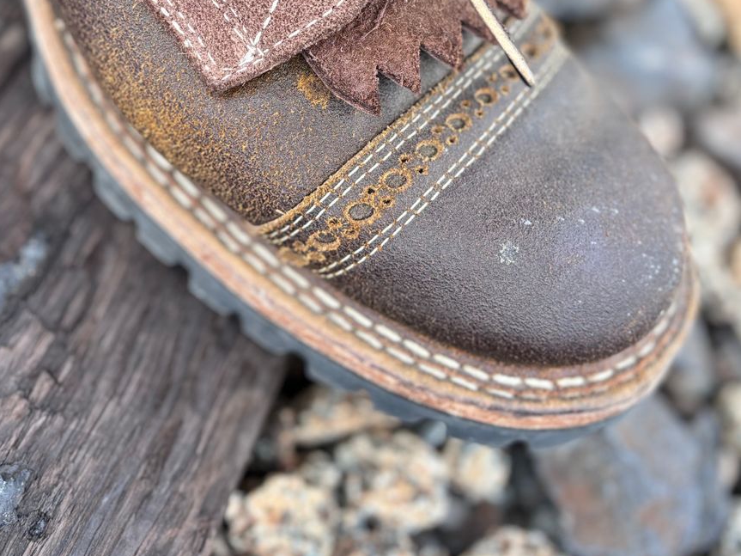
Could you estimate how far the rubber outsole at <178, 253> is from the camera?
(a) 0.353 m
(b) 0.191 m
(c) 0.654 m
a

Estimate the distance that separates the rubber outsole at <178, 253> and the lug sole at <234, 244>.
0.018 m.

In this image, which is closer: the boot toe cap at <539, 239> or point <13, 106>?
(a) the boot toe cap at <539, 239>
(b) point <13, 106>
a

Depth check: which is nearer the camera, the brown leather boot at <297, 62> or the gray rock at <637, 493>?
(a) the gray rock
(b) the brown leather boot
b

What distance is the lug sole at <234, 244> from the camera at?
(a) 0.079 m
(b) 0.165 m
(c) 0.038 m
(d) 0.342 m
d

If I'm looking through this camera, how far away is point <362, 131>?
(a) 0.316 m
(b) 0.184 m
a

